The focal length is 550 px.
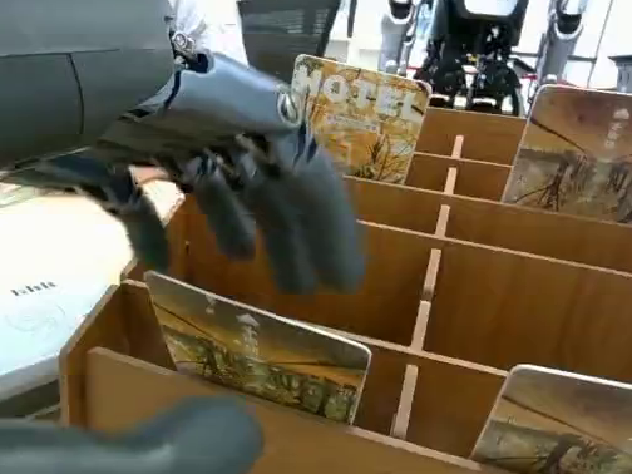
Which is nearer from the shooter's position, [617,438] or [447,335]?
[617,438]

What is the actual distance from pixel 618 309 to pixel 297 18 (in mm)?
876

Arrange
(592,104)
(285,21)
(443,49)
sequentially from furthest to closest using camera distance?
1. (443,49)
2. (285,21)
3. (592,104)

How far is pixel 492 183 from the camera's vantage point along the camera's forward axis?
22.8 cm

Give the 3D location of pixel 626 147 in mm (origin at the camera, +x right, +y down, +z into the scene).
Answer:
(100, -29, 191)

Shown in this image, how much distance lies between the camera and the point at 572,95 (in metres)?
0.18

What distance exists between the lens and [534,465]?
0.13 metres

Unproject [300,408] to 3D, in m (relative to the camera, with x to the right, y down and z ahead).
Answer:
(-0.004, 0.044, 0.140)

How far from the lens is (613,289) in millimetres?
181

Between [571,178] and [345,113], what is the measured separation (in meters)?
0.08

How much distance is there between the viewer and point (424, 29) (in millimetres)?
2256

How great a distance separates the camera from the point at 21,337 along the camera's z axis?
222mm

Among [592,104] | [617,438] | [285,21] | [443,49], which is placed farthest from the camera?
[443,49]

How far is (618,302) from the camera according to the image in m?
0.18

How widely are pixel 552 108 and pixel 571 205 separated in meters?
0.04

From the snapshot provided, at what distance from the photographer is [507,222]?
0.669ft

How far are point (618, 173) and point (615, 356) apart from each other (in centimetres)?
6.1

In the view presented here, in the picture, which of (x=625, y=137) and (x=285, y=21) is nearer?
(x=625, y=137)

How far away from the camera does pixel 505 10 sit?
2.02 metres

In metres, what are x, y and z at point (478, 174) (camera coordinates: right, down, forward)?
(0.063, -0.024, 0.228)

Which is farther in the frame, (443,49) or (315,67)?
(443,49)

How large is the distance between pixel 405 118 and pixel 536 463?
0.13m

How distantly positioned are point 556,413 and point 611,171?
0.373 feet
